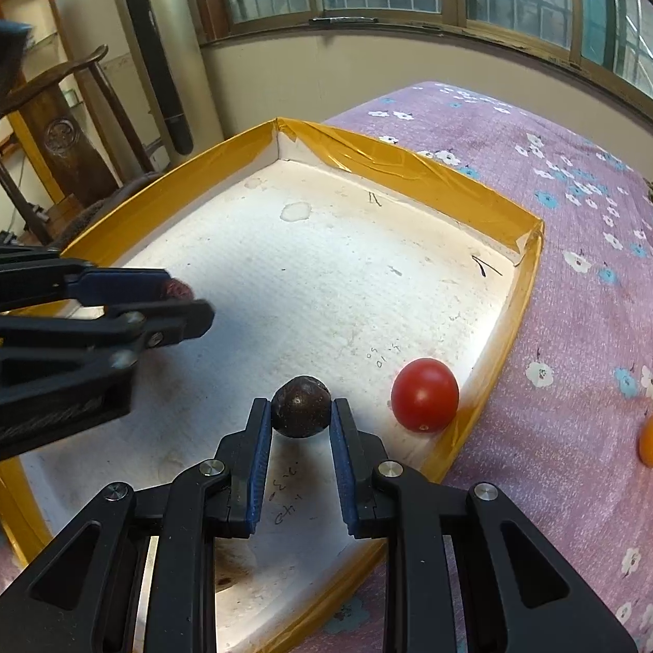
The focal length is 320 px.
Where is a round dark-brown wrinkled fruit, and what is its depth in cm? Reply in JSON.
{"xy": [300, 406], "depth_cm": 11.2}
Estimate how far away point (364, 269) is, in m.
0.183
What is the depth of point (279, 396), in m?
0.118
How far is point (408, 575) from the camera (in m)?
0.044
